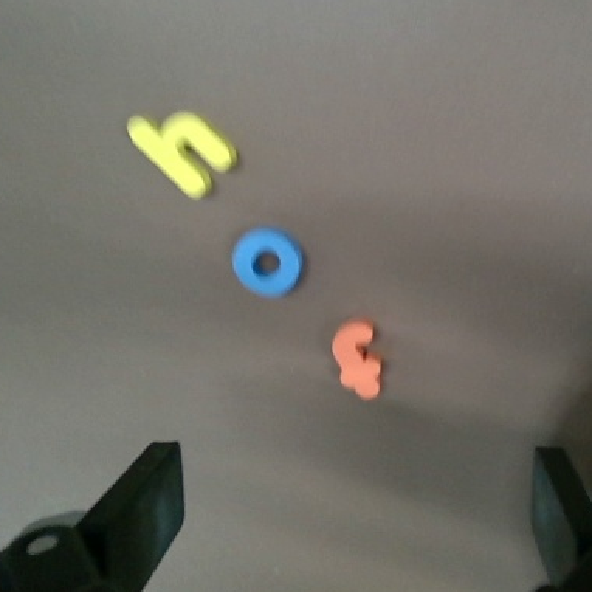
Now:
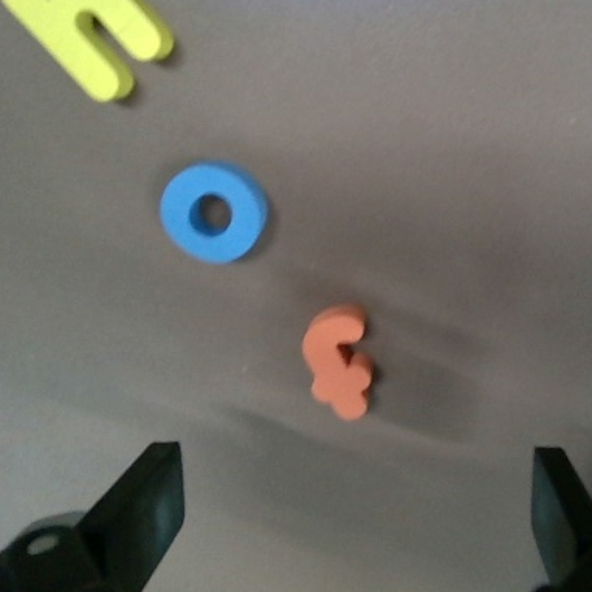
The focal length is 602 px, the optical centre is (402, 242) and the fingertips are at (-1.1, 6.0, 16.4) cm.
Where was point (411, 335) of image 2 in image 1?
[407, 336]
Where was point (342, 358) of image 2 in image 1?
[360, 355]
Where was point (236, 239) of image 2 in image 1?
[283, 279]
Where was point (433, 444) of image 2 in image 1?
[427, 413]
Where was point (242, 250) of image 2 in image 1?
[287, 286]
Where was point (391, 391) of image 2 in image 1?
[395, 377]
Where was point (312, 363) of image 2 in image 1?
[339, 360]
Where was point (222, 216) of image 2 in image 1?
[273, 264]
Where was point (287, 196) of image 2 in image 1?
[316, 247]
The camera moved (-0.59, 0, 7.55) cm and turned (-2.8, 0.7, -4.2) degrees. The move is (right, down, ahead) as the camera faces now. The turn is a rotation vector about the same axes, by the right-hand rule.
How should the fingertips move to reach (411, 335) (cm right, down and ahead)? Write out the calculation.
In image 1: (407, 336)
Lens distortion: small
Without the rotation = (407, 336) rotated by (2.8, -0.7, 4.2) degrees = (394, 306)
Shift in y = 306 - 335 = -29 px
Pixels from centre = 306 - 242 = 64 px
Depth = (focal length * move down - pixels from centre * move ahead) / shift = (602 * 0 - 64 * 7.55) / (-29) = (0 - 483.2) / (-29) = -483.2 / (-29) = 16.7 cm
Right of the camera = (x - centre x) * depth / focal length = (411 - 402) * 16.7 / 602 = 0.2 cm
Down from the camera = (y - centre y) * depth / focal length = (335 - 242) * 16.7 / 602 = 2.6 cm
From the fingertips = (right, down, depth) - fingertips = (0.2, 2.6, 16.7) - (-1.1, 6.0, 16.4) = (1.3, -3.4, 0.3) cm
Would the fingertips close on that exact spot? no
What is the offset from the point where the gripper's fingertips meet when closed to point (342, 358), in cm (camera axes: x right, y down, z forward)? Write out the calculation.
In image 1: (360, 355)
Lens distortion: small
Without the rotation = (360, 355) rotated by (2.8, -0.7, 4.2) degrees = (346, 321)
Shift in y = 321 - 358 = -37 px
Pixels from centre = 321 - 242 = 79 px
Depth = (focal length * move down - pixels from centre * move ahead) / shift = (602 * 0 - 79 * 7.55) / (-37) = (0 - 596.45) / (-37) = -596.45 / (-37) = 16.1 cm
Right of the camera = (x - centre x) * depth / focal length = (342 - 402) * 16.1 / 602 = -1.6 cm
Down from the camera = (y - centre y) * depth / focal length = (358 - 242) * 16.1 / 602 = 3.1 cm
From the fingertips = (right, down, depth) - fingertips = (-1.6, 3.1, 16.1) - (-1.1, 6.0, 16.4) = (-0.5, -2.9, -0.3) cm
Would the fingertips close on that exact spot? no
